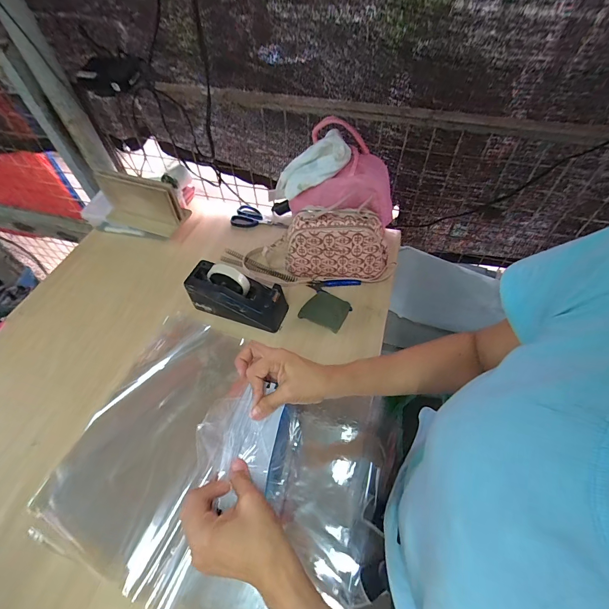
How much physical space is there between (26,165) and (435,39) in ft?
4.219

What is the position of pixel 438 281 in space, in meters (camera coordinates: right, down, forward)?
(0.405, -0.071, 0.994)

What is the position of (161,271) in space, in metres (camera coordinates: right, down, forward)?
(-0.359, -0.083, 0.825)

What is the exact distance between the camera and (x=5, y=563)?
516 millimetres

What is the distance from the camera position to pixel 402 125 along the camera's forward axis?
2.397 feet

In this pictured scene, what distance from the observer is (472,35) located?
0.655 meters

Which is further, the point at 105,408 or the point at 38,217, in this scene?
the point at 38,217

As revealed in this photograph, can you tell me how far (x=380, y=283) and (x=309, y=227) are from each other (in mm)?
226

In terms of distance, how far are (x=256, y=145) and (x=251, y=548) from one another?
866 millimetres

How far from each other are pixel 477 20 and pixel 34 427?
1158 millimetres

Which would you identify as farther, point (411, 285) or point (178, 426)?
point (411, 285)

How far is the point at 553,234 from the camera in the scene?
2.813 ft

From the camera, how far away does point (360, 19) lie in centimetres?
63.0

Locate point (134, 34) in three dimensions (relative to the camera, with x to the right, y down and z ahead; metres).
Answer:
(-0.385, -0.613, 0.744)

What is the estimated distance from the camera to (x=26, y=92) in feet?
2.711

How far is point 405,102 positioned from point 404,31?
0.402 feet

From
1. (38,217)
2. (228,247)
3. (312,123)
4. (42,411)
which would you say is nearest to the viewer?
(42,411)

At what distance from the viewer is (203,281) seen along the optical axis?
69.2cm

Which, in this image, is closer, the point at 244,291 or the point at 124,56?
the point at 244,291

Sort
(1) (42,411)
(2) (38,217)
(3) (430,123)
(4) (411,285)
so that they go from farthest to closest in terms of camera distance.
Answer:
(2) (38,217) > (4) (411,285) > (3) (430,123) > (1) (42,411)

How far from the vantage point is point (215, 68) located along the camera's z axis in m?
0.742

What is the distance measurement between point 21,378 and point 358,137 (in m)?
0.894

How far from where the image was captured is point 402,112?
69.3 cm
